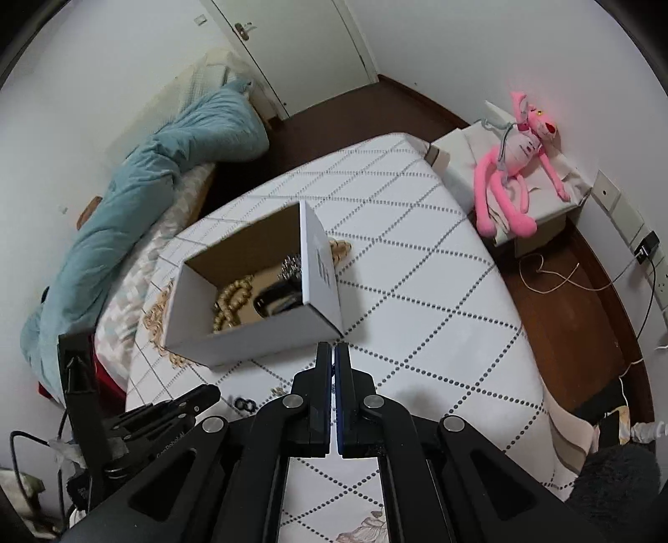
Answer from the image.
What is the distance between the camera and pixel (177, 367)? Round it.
30cm
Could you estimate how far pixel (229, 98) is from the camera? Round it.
113cm
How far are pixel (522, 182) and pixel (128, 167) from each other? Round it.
111cm
